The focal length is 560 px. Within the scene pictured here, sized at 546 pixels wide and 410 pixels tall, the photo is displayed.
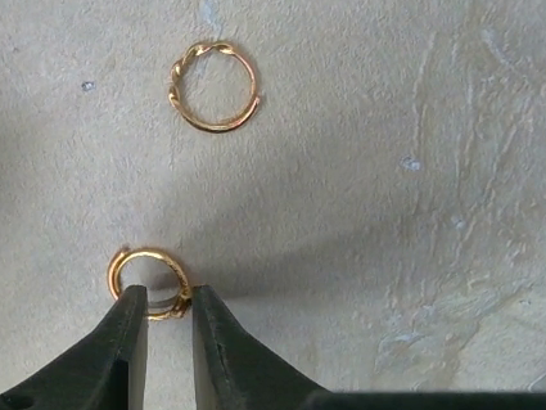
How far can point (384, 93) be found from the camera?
0.134 metres

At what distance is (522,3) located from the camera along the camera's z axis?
0.128 metres

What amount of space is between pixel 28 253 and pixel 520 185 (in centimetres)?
12.7

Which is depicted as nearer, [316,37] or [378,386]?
[316,37]

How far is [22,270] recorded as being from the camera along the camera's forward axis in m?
0.150

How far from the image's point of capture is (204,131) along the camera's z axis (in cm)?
13.6

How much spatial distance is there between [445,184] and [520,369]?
59 millimetres

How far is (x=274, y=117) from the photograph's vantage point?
136 mm

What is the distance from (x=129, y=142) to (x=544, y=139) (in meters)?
0.096

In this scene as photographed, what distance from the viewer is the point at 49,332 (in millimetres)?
157

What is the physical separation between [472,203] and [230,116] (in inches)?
2.43

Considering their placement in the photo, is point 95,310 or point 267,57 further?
point 95,310

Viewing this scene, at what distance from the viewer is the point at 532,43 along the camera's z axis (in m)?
0.131

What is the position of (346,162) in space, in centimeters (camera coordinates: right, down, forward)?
(1.7, -1.0, 14.0)

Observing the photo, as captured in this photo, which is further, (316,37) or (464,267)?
(464,267)

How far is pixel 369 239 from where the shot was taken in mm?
147

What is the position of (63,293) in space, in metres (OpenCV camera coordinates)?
(-0.060, 0.025, 0.153)

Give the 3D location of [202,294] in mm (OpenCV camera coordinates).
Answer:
(-17, 22, 134)

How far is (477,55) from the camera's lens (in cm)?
13.2

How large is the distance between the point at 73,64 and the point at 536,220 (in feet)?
0.384

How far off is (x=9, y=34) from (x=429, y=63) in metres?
0.097
